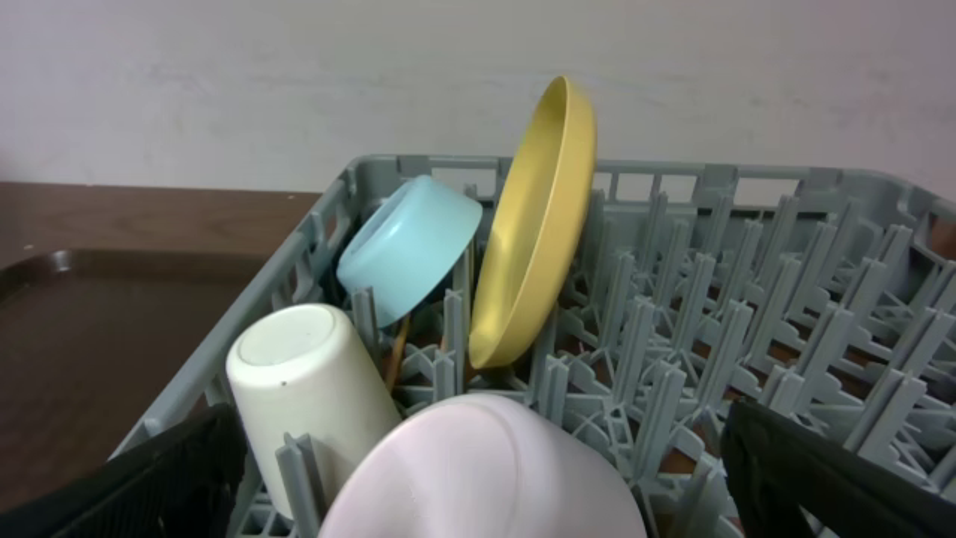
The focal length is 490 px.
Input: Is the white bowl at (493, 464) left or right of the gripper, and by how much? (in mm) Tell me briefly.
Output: Should be 6 mm to the right.
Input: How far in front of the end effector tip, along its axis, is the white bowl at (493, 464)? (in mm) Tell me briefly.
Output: About 43 mm, forward only.
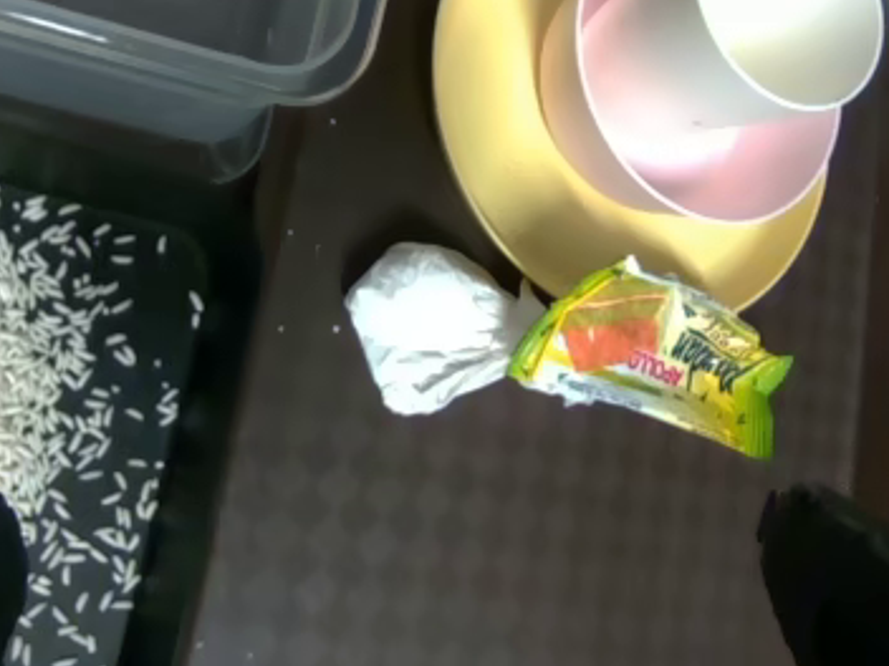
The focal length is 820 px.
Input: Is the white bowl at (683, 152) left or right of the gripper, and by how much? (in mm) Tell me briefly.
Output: Should be 114 mm to the right.
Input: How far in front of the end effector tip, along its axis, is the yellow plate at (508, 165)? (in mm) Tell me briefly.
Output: About 222 mm, forward only.
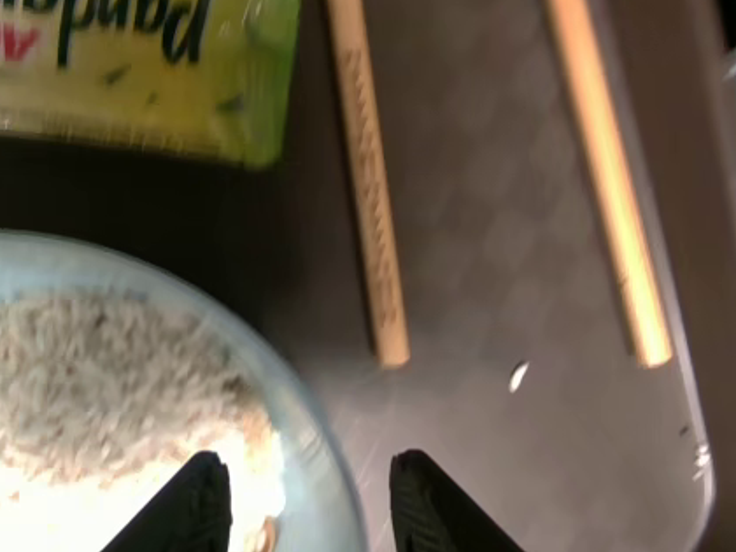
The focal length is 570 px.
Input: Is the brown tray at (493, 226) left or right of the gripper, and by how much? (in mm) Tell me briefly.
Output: Should be 46 mm to the right.
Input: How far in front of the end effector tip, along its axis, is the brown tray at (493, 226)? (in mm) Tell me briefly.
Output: About 58 mm, forward only.
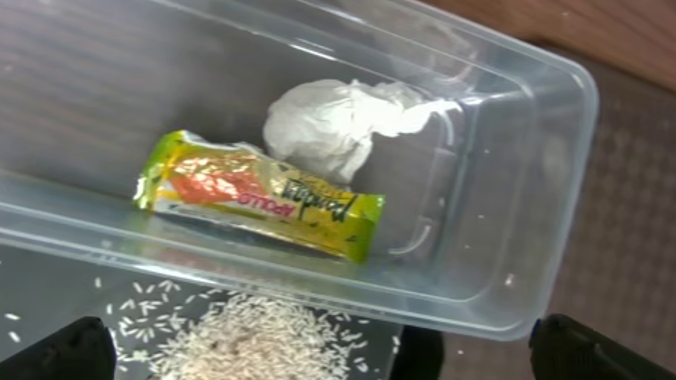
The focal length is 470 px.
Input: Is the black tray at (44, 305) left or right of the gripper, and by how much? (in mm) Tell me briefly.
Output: Should be 156 mm to the left.
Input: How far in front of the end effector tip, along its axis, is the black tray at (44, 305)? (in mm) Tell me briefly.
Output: About 134 mm, forward only.
